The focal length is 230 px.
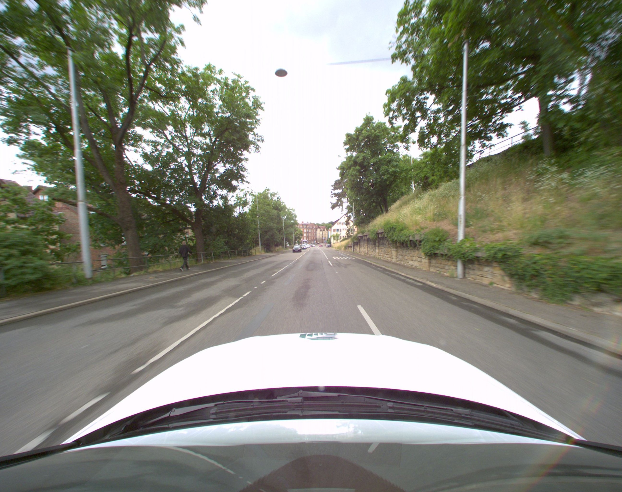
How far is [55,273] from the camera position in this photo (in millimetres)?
8132

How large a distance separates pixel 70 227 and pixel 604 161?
165 feet

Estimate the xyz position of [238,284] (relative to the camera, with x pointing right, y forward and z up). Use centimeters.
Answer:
(-298, 901, -153)

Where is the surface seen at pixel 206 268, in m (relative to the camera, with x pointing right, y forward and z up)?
(-7.05, 15.04, -1.51)

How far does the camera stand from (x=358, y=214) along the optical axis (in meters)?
38.7

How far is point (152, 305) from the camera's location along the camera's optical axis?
6.16 m

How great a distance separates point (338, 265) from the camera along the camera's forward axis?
16466 mm

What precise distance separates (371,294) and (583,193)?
7.03 m

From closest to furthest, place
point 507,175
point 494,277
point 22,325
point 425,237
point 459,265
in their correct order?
point 22,325 → point 494,277 → point 459,265 → point 425,237 → point 507,175

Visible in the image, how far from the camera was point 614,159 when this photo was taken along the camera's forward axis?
754 centimetres

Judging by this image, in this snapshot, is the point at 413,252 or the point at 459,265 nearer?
the point at 459,265

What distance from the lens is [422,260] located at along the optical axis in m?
12.6

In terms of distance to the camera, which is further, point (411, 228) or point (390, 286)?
point (411, 228)

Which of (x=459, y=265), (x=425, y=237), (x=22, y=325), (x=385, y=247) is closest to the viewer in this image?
(x=22, y=325)

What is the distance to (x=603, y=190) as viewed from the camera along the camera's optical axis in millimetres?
6512

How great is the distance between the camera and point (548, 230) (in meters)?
6.03

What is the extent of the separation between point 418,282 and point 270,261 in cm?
1499

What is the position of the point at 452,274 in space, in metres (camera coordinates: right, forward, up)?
(5.57, 9.44, -1.18)

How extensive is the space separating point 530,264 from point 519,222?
2179 millimetres

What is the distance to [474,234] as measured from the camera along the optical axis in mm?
9451

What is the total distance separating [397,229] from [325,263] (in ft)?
19.2

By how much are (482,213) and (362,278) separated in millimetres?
5494
